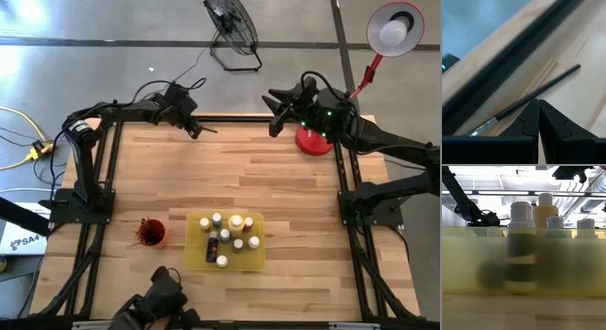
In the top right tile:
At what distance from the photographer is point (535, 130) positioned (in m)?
0.063

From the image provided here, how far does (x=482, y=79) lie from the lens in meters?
0.125

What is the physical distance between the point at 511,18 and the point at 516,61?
0.047m

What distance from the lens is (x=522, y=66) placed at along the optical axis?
15.0 centimetres

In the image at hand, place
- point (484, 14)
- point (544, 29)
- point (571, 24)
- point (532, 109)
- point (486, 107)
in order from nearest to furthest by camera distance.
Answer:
point (532, 109) → point (486, 107) → point (544, 29) → point (571, 24) → point (484, 14)

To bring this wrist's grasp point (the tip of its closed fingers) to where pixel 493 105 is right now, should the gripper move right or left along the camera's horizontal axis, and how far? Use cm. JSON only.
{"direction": "left", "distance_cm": 3.9}

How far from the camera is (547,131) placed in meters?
0.076

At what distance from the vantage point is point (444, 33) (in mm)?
1039

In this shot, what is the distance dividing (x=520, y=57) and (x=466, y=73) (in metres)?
0.052

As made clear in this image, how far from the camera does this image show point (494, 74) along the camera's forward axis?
0.131 metres

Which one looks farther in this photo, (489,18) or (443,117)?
(489,18)

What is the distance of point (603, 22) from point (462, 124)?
0.201 metres

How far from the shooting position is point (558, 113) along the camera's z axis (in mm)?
81

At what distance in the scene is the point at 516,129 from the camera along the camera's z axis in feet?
0.210

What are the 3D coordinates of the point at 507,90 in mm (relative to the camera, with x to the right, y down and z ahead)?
(-15, 8, 140)

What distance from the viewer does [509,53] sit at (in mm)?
136

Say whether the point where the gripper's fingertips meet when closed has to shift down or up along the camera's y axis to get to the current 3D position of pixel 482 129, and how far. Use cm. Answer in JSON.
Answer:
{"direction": "down", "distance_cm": 2.1}

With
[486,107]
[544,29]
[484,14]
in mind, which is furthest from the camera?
[484,14]

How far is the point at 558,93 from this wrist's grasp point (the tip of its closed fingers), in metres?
0.047

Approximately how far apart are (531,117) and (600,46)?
146 mm

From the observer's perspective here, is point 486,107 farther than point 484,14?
No

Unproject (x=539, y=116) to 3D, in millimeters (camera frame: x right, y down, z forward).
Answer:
(9, 20, 84)

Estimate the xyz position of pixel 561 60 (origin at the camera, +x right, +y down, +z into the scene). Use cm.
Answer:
(4.0, -2.3, 16.0)

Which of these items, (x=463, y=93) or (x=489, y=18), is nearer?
(x=463, y=93)

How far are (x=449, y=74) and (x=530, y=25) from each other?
0.089m

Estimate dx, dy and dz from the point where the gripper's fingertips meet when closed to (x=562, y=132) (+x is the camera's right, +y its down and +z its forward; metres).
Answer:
(0.005, 0.001, -0.048)

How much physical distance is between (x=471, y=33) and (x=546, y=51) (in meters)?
1.058
